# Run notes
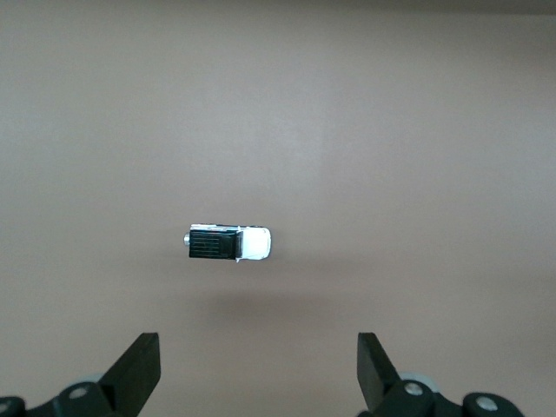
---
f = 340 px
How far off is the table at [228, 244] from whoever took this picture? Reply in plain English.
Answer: From the lens, the table at [228, 244] is about 0.506 metres away.
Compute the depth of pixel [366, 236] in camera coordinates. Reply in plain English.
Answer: Pixel [366, 236] appears at a camera distance of 0.558 metres.
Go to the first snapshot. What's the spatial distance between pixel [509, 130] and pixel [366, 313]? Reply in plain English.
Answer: The estimated distance from pixel [366, 313] to pixel [509, 130] is 0.385 metres.
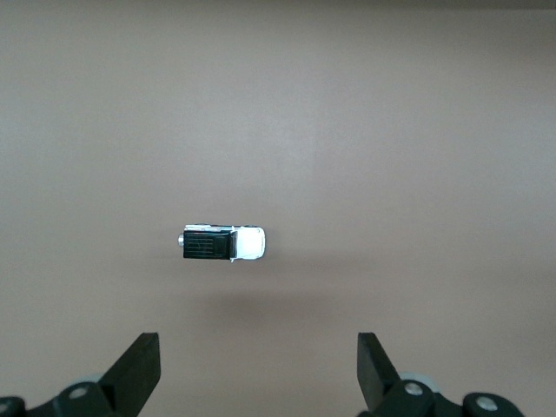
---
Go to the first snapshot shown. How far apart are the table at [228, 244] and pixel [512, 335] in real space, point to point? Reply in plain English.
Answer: Measured point to point, the table at [228, 244] and pixel [512, 335] are 0.513 metres apart.
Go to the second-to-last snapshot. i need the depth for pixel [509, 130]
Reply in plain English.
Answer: The picture puts pixel [509, 130] at a depth of 0.551 metres.
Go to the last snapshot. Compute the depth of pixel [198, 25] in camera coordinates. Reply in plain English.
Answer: The distance from the camera to pixel [198, 25] is 0.523 metres.
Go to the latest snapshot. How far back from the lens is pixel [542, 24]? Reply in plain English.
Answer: The depth at pixel [542, 24] is 0.539 metres.
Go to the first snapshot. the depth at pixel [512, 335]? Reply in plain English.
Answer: The distance between the lens and pixel [512, 335] is 0.578 metres.
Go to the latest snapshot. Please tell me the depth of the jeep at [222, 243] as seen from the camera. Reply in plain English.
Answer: The distance between the lens and the jeep at [222, 243] is 0.505 metres.
